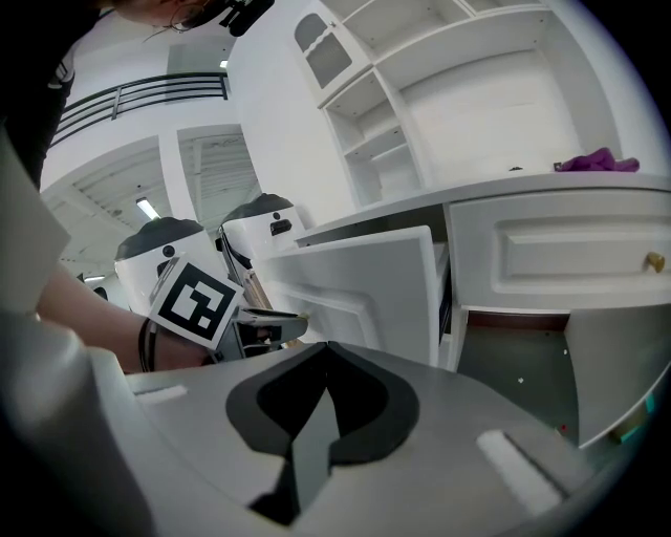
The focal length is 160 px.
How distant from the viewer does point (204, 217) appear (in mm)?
4142

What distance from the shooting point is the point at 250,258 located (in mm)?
904

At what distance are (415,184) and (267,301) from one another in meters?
0.850

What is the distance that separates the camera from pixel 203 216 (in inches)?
159.52

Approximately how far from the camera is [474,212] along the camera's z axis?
0.136 m

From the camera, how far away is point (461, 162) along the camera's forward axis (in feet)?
1.510

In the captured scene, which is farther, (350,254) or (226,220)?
(226,220)

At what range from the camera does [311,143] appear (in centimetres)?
89.4

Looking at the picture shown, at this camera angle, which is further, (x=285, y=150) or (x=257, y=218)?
(x=285, y=150)

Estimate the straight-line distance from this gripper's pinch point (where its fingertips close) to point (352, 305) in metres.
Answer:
0.065

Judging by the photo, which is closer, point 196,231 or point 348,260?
point 348,260

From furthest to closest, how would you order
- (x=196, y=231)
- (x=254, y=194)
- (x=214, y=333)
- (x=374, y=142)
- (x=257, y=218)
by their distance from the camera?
1. (x=254, y=194)
2. (x=257, y=218)
3. (x=196, y=231)
4. (x=374, y=142)
5. (x=214, y=333)

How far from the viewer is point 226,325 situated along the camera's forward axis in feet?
0.396

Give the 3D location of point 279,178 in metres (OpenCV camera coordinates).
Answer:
(-0.489, -0.799, 1.299)

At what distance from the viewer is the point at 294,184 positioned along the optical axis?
3.917ft

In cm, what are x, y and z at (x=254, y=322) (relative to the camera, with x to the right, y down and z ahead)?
(-8.4, 6.0, 15.3)

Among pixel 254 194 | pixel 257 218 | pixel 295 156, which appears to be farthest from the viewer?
pixel 254 194

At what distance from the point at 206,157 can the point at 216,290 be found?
3184 millimetres

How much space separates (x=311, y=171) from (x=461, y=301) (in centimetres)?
114.3

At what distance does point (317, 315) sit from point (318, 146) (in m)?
1.071

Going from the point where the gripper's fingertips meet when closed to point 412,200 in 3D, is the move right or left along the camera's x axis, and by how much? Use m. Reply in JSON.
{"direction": "right", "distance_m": 0.107}

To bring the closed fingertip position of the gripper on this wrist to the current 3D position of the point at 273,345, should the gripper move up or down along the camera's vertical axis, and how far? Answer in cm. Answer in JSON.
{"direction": "down", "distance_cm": 4.4}

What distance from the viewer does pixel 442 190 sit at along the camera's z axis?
15.0 cm

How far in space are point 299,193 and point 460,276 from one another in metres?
1.269

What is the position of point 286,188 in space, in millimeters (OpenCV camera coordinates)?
(-408, -688, 1285)

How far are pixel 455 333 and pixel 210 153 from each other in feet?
10.893

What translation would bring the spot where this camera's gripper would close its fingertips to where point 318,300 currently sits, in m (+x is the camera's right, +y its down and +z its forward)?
(-0.013, -0.007, 0.105)
